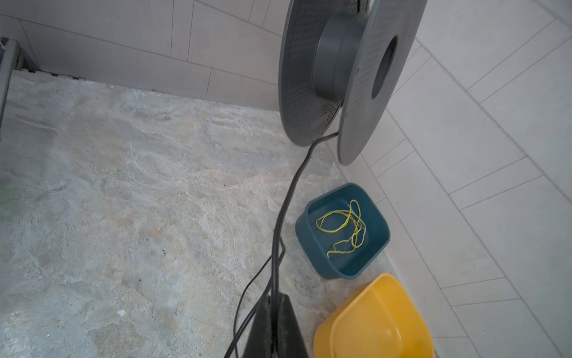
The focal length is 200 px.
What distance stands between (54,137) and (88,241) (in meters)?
0.181

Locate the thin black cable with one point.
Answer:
(290,191)

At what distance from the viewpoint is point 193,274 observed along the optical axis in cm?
32.3

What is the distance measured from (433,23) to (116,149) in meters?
0.713

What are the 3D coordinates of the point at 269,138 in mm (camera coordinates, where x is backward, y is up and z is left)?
(-570, 144, 17)

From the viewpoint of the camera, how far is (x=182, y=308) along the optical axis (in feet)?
0.971

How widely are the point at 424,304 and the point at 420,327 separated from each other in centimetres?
13.3

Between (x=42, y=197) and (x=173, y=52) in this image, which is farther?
(x=173, y=52)

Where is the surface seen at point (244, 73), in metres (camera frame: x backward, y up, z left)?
(-0.578, 0.321, 0.089)

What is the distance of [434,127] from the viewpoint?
470mm

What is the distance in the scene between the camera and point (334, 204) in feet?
1.794

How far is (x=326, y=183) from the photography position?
59.1 centimetres

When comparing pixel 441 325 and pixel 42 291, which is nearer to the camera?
pixel 42 291

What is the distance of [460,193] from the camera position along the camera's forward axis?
44.1 cm

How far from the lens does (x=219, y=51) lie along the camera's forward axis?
50.8cm

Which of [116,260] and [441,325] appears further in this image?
[441,325]

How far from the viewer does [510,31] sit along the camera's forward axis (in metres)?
0.368

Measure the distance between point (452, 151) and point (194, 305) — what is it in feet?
1.931
